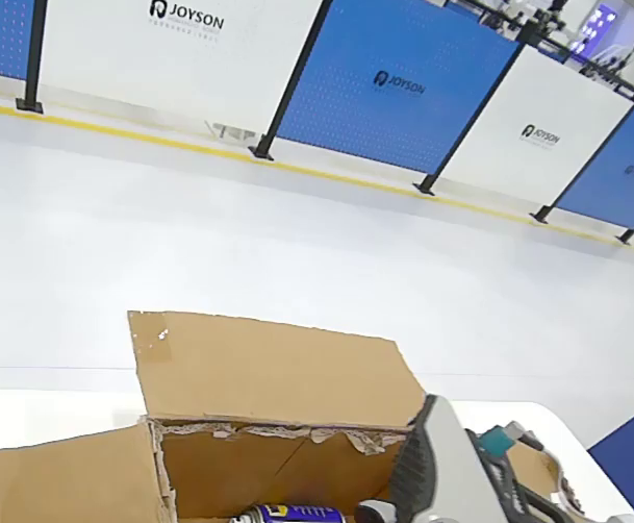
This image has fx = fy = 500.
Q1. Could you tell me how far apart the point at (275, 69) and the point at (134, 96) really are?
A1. Approximately 0.852 meters.

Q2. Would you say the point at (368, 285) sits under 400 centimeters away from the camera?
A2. Yes.

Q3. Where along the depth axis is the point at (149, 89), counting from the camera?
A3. Approximately 2.942 meters.

